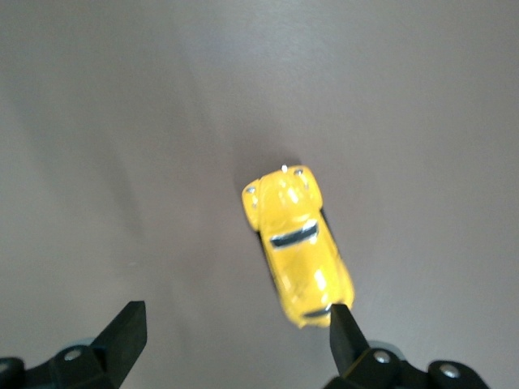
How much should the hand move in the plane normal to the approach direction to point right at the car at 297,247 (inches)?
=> Right 1.2in and up 1.1in
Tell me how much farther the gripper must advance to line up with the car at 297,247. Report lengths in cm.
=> 2.0cm
